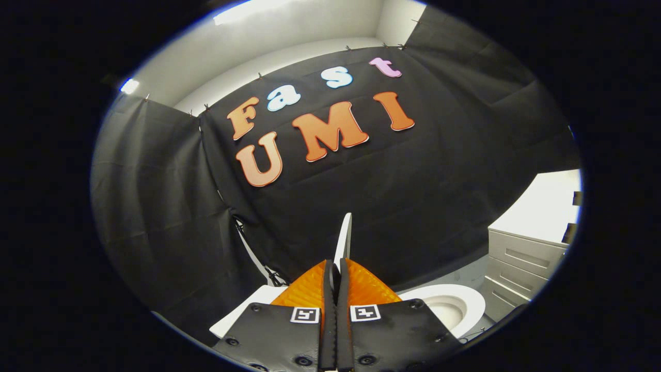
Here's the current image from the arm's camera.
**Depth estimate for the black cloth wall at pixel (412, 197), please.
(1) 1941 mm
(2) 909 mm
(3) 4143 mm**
2

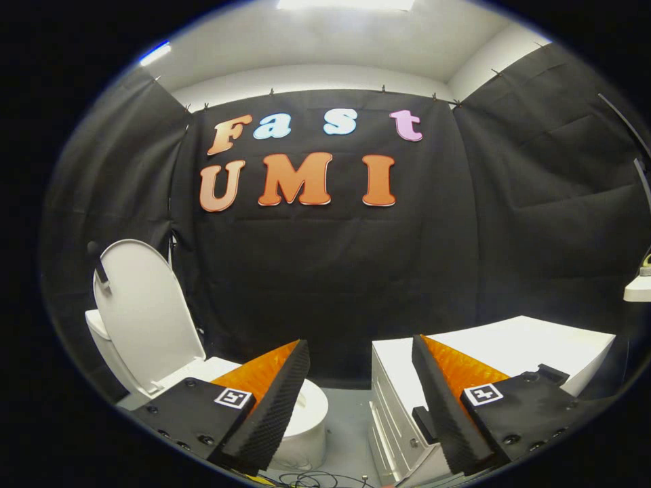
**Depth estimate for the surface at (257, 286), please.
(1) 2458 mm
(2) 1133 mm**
2

